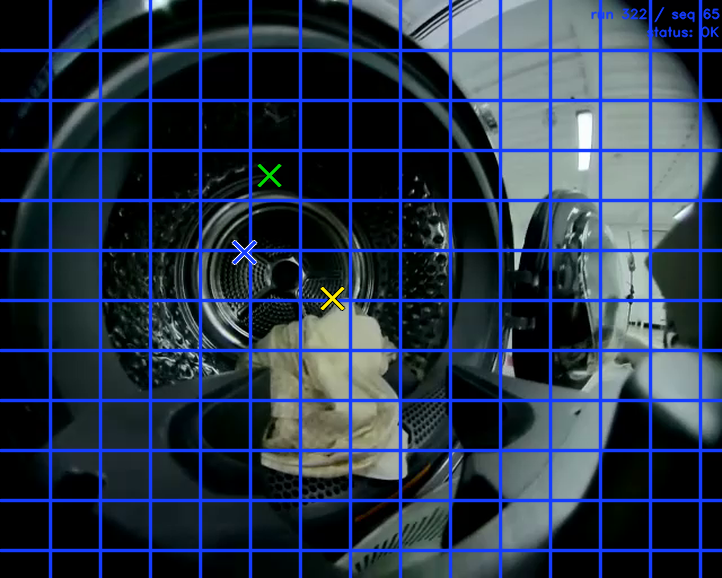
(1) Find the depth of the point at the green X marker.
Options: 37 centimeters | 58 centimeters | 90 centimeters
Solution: 37 centimeters
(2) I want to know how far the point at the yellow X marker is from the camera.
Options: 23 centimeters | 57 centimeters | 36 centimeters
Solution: 57 centimeters
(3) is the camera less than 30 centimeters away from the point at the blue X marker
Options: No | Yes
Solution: No
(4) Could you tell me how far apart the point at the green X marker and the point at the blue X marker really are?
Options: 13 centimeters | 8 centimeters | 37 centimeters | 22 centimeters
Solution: 22 centimeters
